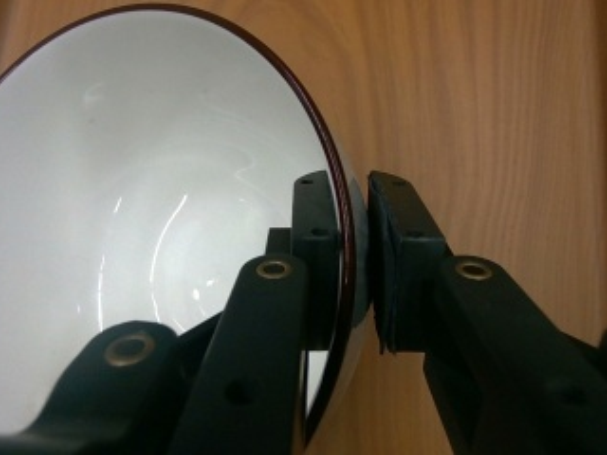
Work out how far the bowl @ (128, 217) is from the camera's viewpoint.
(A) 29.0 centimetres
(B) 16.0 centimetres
B
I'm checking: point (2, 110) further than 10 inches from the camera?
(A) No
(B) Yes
A
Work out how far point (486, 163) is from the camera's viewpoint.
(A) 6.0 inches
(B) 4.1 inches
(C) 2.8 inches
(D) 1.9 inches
A
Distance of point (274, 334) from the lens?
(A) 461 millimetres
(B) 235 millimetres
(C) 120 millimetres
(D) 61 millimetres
D
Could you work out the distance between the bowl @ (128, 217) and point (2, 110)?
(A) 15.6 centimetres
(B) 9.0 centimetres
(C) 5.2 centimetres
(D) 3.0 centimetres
C
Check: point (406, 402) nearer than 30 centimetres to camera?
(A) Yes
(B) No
A
